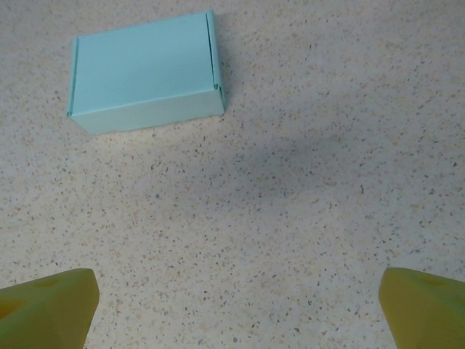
How wide is the small box where the fingers would close on it? (in millimetres) Just the number.
107
What's the range from the camera to the small box? (in millimetres) Just the number.
275
Work out how long the small box is. (in millimetres) Just the number.
152
